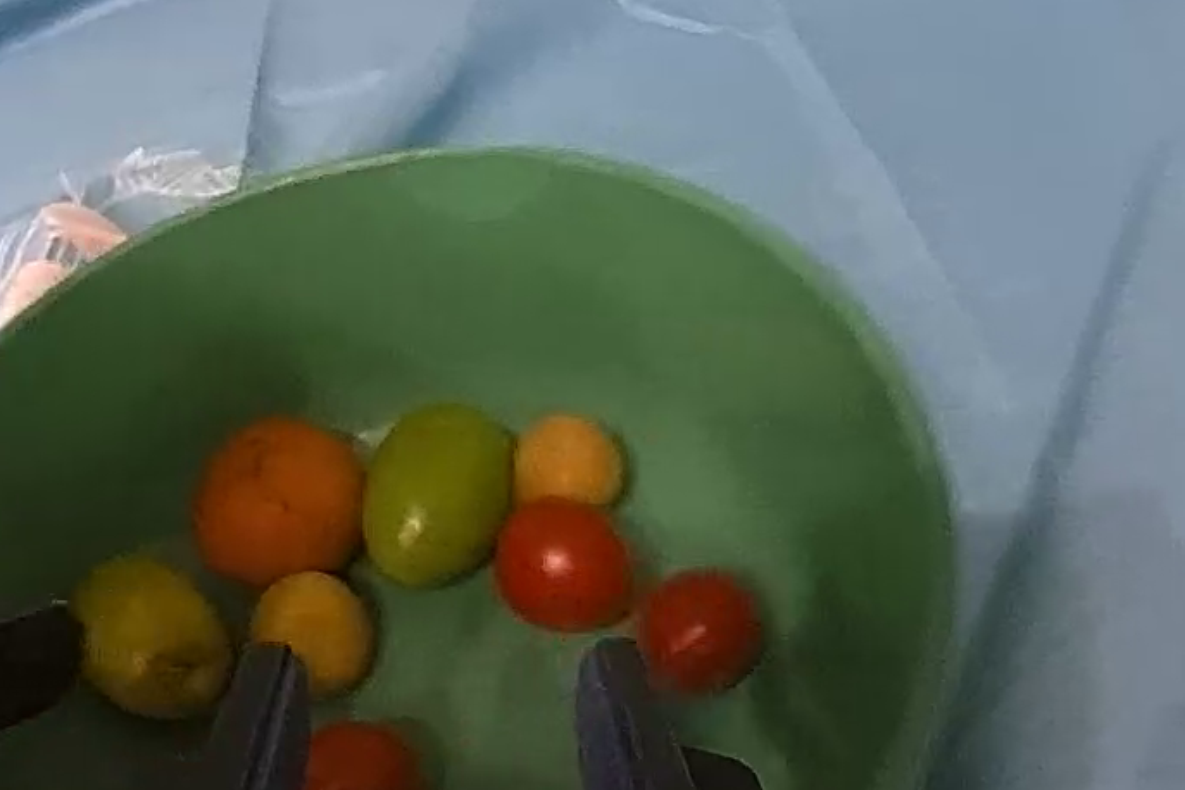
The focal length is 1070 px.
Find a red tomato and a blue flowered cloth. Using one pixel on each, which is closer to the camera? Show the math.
Red tomato: at (558, 549), depth ≈ 22.0 cm
Blue flowered cloth: at (1180, 50), depth ≈ 33.6 cm
Depths: 22.0 < 33.6
Closer: red tomato
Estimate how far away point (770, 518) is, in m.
0.21
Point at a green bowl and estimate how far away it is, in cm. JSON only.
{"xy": [520, 283], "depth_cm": 24.1}
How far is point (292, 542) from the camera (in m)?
0.24
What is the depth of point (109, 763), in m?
0.22
